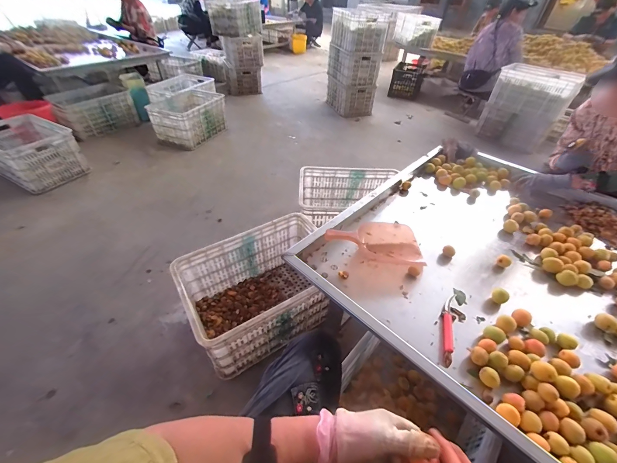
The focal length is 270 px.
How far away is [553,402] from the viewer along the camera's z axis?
20.09 inches

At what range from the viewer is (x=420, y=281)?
760mm

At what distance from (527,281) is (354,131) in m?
1.90

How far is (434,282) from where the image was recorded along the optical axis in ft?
2.47

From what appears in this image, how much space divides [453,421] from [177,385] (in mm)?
888

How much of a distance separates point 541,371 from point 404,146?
6.947ft

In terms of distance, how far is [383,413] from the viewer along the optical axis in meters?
0.37

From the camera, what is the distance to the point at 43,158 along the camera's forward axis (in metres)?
1.70

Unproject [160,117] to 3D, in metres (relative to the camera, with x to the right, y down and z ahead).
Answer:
(-1.096, -0.843, 2.018)

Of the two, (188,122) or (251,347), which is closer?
(251,347)

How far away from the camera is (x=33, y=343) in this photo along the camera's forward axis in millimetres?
1049

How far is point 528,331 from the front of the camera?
648 millimetres

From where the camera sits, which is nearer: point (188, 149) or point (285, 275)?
point (285, 275)

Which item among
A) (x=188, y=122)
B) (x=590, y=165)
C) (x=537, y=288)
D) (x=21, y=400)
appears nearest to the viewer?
(x=537, y=288)

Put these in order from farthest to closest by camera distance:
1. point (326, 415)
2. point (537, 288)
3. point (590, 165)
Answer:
point (590, 165) > point (537, 288) > point (326, 415)

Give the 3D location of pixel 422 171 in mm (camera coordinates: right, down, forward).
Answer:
(496, -259, 1183)

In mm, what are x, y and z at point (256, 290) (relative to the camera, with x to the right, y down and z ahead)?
(-221, 250, 1151)

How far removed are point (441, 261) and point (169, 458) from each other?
2.602ft

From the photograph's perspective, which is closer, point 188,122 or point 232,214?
point 232,214

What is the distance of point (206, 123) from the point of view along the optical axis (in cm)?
215.5

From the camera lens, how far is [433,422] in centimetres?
85.4

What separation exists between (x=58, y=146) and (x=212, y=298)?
157.5 centimetres

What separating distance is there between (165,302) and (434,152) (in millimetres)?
1349
